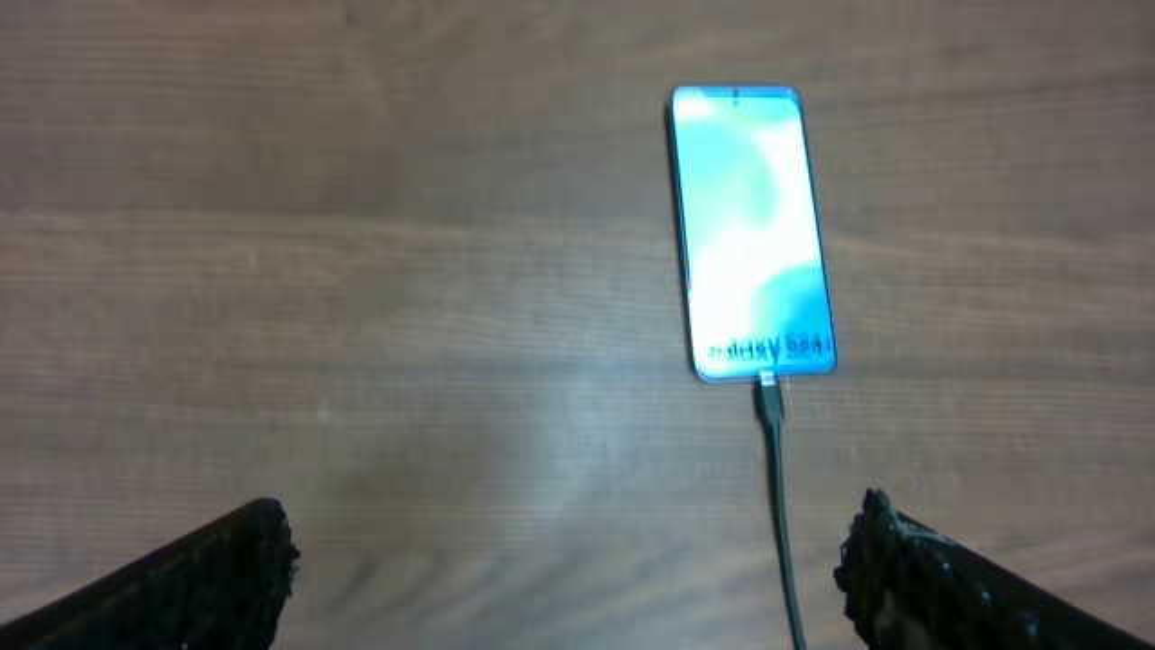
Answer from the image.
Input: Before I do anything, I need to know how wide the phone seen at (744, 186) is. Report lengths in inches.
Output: 2.9 in
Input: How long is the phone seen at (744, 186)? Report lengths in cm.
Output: 15.9 cm
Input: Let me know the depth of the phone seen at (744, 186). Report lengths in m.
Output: 0.312 m
